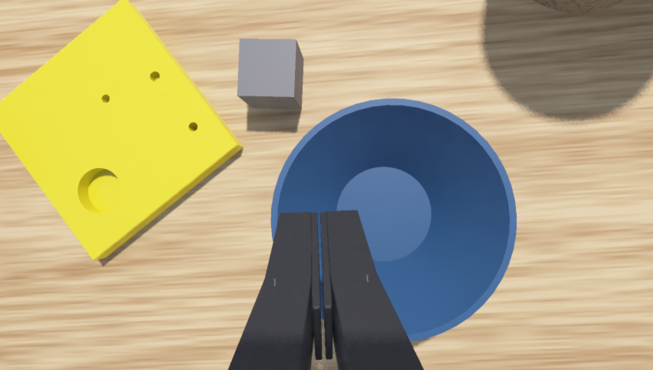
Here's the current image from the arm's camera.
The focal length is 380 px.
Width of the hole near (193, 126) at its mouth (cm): 0.5
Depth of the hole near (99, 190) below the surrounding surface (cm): 0.8
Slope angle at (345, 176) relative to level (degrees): 58
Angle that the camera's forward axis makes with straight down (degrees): 4
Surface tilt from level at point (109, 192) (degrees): 0
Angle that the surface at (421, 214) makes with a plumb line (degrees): 90
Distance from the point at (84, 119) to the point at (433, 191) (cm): 18.4
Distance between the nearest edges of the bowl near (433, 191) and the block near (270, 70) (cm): 2.6
